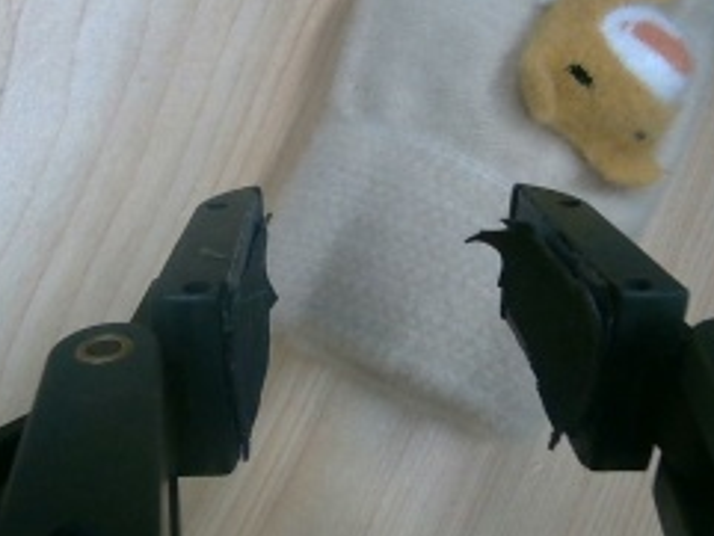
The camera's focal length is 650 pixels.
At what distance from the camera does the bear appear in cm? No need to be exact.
14 cm
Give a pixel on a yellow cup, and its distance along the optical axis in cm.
Yellow cup not found
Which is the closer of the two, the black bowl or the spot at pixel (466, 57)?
Black bowl not found
